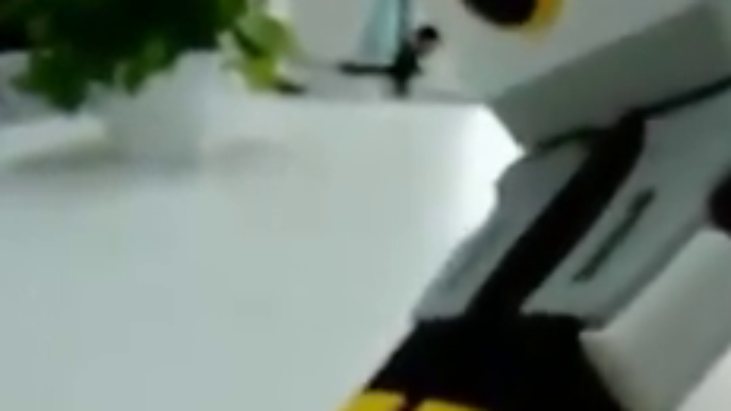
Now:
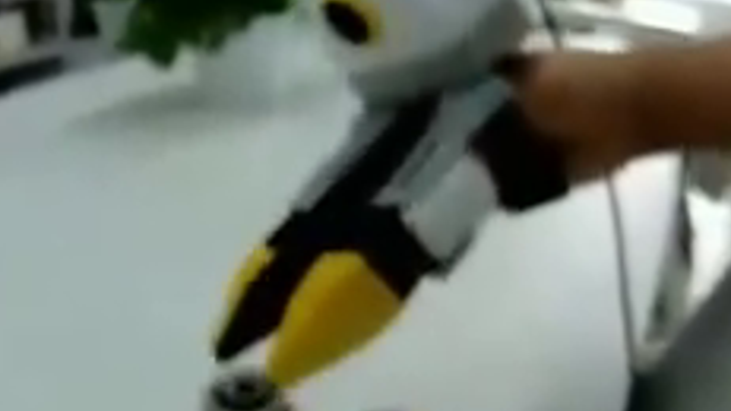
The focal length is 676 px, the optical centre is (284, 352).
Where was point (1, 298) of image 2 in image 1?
out of view
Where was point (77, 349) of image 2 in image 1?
out of view
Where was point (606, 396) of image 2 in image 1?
out of view
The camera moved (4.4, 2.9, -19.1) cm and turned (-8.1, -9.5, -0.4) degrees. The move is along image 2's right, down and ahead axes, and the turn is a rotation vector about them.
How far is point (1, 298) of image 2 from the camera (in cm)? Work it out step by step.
In image 1: out of view, so can't triangulate
Depth ≈ 45.8 cm
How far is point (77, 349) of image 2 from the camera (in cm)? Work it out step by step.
In image 1: out of view, so can't triangulate
Depth ≈ 39.8 cm
